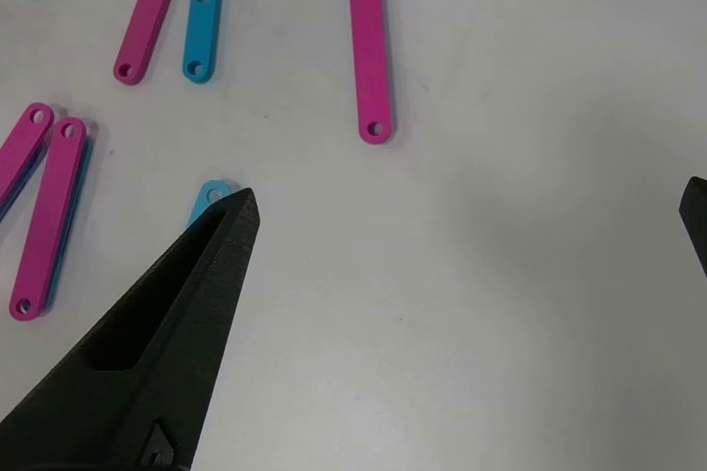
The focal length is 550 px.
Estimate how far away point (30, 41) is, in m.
0.378
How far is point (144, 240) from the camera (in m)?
0.347
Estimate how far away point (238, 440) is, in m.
0.321
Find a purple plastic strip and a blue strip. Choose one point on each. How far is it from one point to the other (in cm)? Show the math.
Purple plastic strip: at (70, 132), depth ≈ 35.7 cm
Blue strip: at (203, 30), depth ≈ 36.0 cm
Gap in the image plane ≈ 10.9 cm
Depth gap = 36.0 - 35.7 = 0.3 cm
Total distance = √(gap in the image plane² + depth gap²) = √(10.9² + 0.3²) = 10.9 cm
